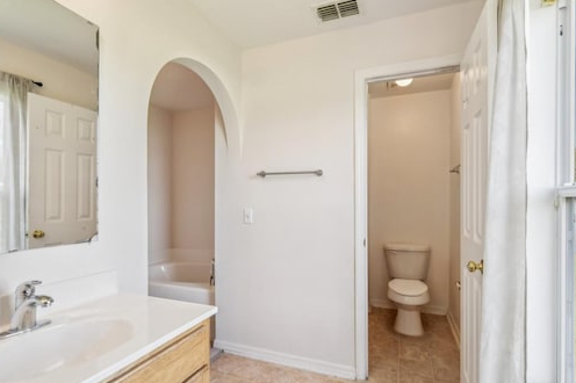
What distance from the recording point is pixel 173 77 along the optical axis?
2.72 metres

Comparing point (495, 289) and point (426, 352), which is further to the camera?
point (426, 352)

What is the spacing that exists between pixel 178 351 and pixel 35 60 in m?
1.14

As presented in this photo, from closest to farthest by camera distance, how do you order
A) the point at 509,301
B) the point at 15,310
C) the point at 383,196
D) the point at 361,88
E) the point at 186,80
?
1. the point at 15,310
2. the point at 509,301
3. the point at 361,88
4. the point at 186,80
5. the point at 383,196

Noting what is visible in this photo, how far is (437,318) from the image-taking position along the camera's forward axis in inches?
118

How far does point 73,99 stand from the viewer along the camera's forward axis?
1196 mm

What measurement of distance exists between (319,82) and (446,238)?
214 cm

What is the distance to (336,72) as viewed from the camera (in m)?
2.14

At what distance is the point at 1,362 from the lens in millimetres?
777

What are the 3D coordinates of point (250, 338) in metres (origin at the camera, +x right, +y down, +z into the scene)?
(-0.29, 1.15, 2.27)

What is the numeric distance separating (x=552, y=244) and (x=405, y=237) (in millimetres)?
2165

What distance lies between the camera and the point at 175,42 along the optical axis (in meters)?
1.73

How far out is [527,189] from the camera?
1169 mm

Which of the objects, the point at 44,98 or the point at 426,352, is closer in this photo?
the point at 44,98

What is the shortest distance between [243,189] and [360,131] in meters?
0.96

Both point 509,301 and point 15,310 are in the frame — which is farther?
point 509,301

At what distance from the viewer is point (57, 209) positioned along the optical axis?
1.12 meters

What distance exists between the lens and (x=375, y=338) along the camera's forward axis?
2582mm

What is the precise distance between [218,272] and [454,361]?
1.91 meters

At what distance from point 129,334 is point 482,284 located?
1.31 meters

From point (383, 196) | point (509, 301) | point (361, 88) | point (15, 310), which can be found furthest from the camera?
point (383, 196)

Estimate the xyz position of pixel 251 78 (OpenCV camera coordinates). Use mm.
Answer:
(-283, -863, 2368)

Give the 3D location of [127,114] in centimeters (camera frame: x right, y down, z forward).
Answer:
(-74, -35, 139)
